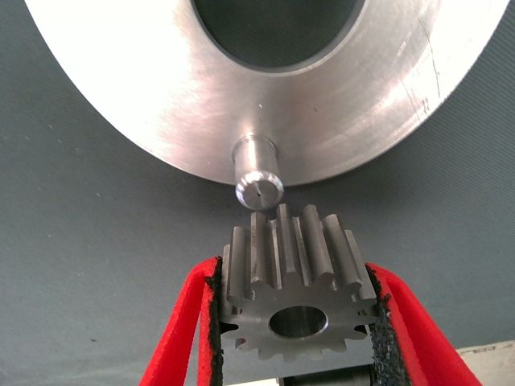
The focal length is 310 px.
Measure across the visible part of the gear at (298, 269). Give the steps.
Real size ≈ 3.9 cm
Edges: (298, 217), (298, 354)
Apparent size = 354 - 217 = 137 px
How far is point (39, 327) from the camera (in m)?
0.174
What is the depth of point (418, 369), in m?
0.062
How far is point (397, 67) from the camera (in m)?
0.100
